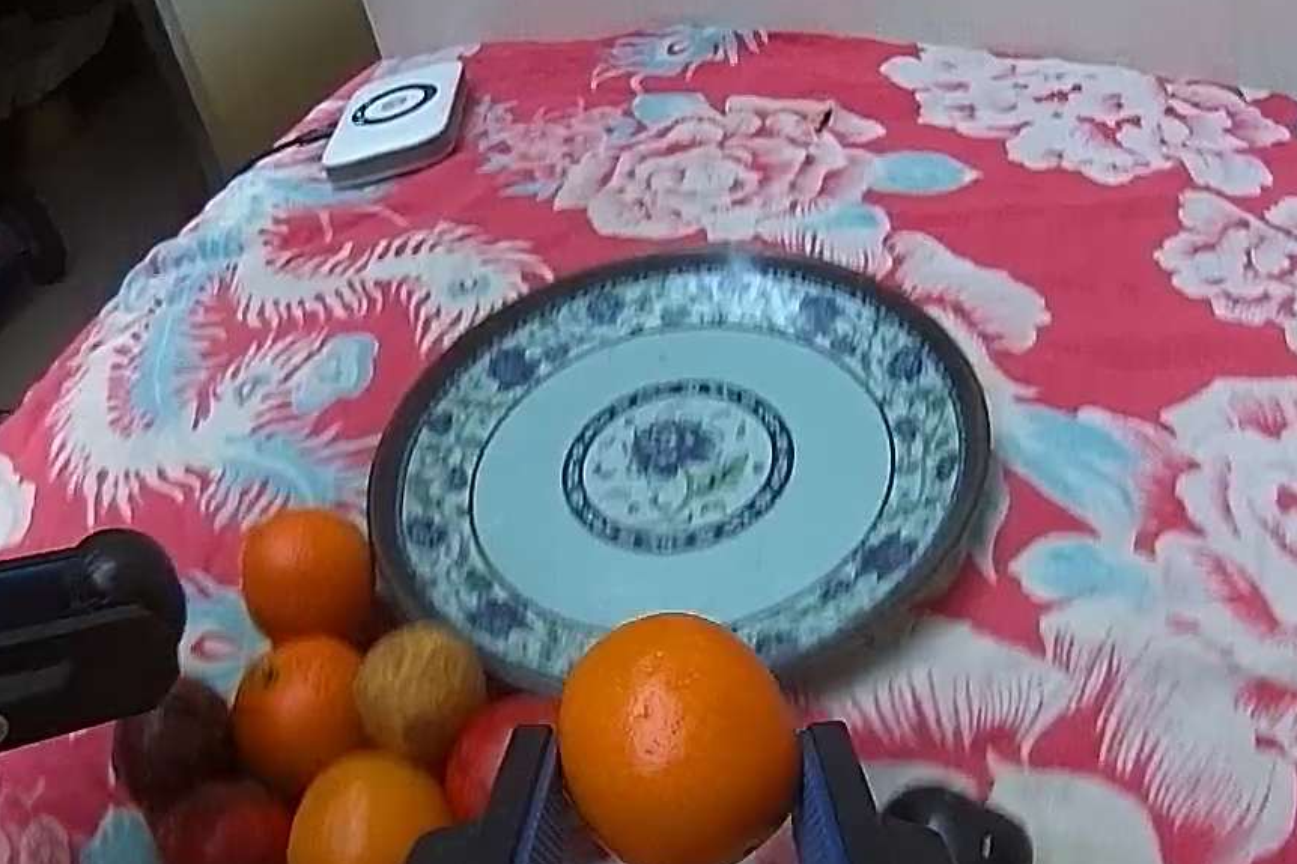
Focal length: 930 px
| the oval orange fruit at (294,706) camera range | 7 inches |
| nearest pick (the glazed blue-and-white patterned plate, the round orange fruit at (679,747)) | the round orange fruit |
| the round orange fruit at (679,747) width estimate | 1 inch |
